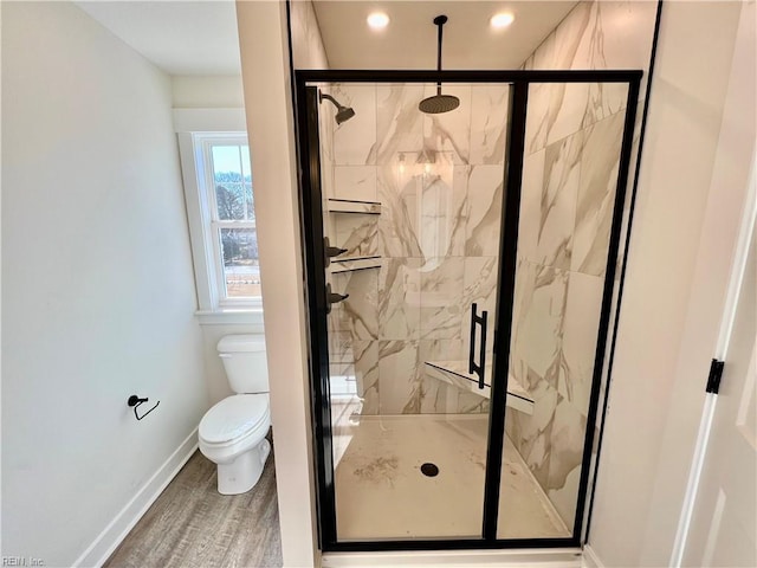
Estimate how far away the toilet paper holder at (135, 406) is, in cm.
165.0
